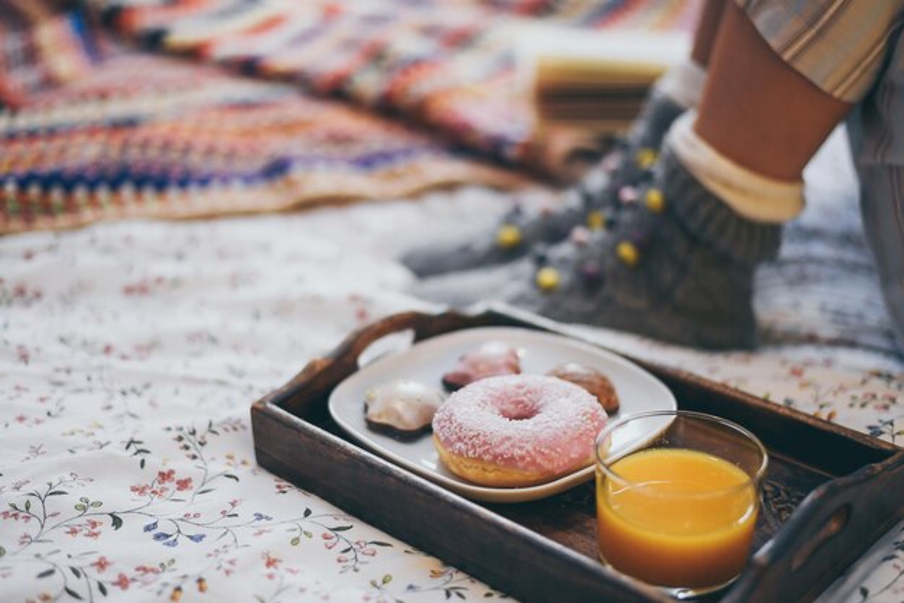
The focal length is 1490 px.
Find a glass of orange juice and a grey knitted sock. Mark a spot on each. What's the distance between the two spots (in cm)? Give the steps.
Glass of orange juice: pixel (678, 499), depth ≈ 67.1 cm
Grey knitted sock: pixel (641, 268), depth ≈ 98.2 cm
Offset across the image ≈ 11.4 cm
Depth offset = 98.2 − 67.1 = 31.1 cm
Straight-line distance = √(offset across the image² + depth offset²) = √(11.4² + 31.1²) = 33.1 cm
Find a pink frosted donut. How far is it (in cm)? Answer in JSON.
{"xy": [517, 430], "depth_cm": 73.6}
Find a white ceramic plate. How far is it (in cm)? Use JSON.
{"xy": [532, 362], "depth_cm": 86.4}
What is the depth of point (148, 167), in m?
1.182
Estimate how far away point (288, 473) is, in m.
0.790
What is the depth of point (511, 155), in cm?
130.3
